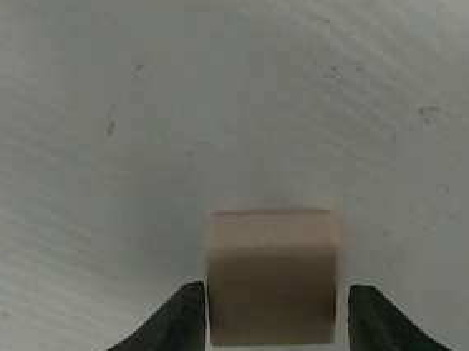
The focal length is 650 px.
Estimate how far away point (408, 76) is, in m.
0.132
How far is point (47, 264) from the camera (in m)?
0.154
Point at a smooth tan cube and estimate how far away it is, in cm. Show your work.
Pixel: (270, 262)
Endpoints: (272, 212), (272, 343)
Apparent size = 343 − 212 = 131 px
Actual size ≈ 3.0 cm
Distance from the camera = focal length × actual size ÷ apparent size = 650 × 3.0 ÷ 131 = 14.9 cm
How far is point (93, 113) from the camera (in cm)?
13.4
